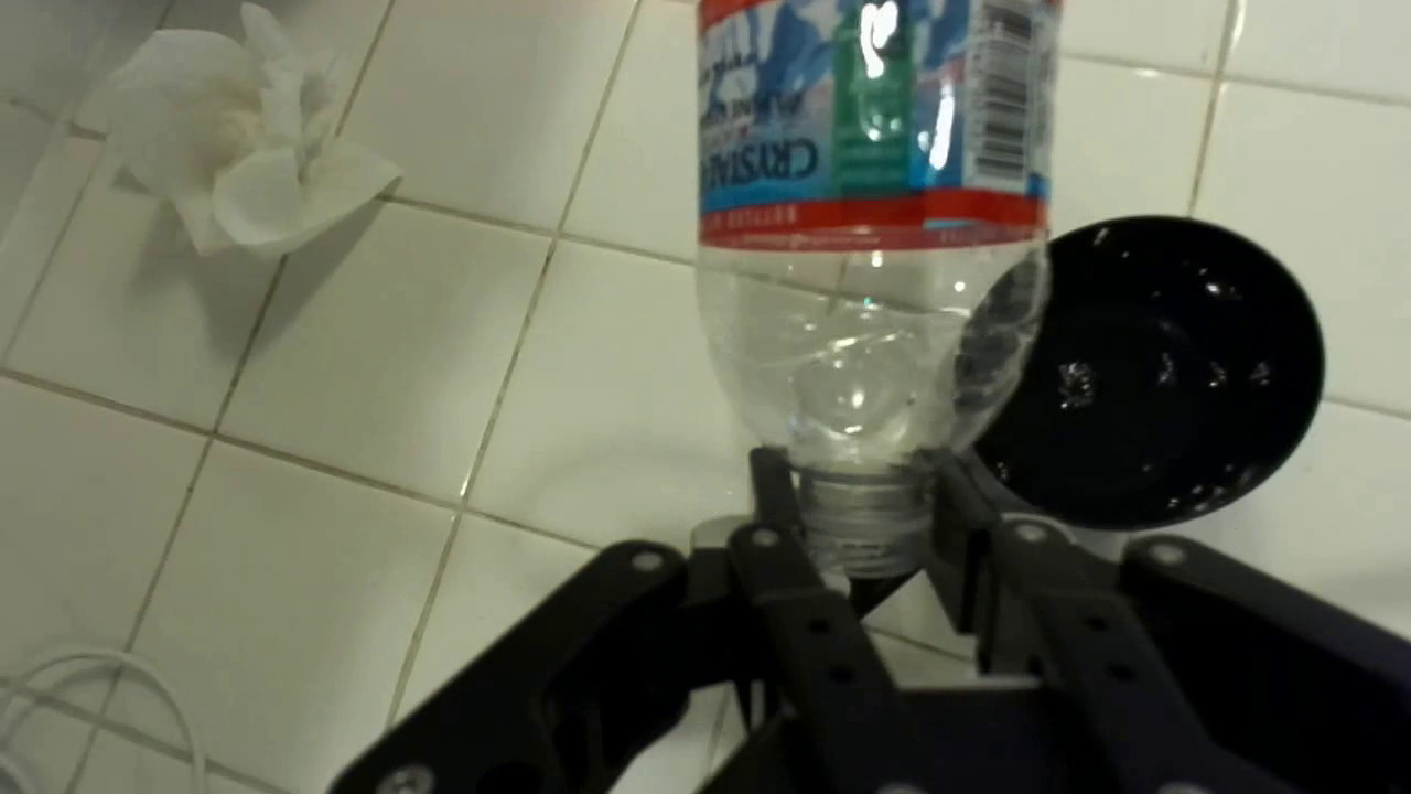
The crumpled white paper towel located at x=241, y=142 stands 5.2 cm high.
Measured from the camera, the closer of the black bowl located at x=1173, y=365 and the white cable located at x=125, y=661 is the black bowl.
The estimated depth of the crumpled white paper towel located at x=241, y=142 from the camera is 31.8 cm.
